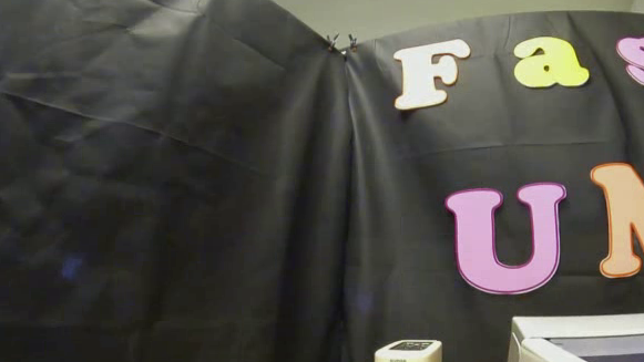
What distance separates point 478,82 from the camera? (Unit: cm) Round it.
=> 98 centimetres
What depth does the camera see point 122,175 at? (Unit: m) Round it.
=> 0.50 metres
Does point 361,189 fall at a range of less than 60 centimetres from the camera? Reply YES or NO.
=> NO
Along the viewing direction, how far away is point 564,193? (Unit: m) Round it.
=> 0.72 metres
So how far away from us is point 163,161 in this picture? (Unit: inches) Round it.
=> 23 inches
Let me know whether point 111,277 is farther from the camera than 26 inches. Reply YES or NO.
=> NO
